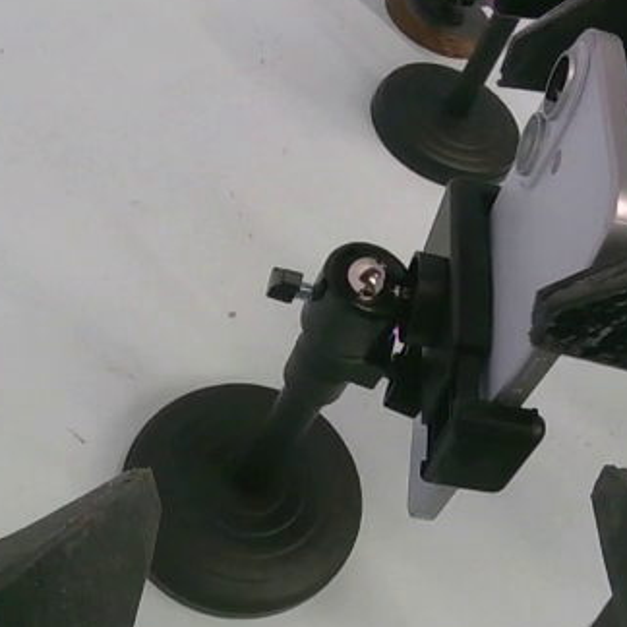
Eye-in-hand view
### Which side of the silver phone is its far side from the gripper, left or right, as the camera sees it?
Right

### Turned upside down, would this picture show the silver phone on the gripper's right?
No

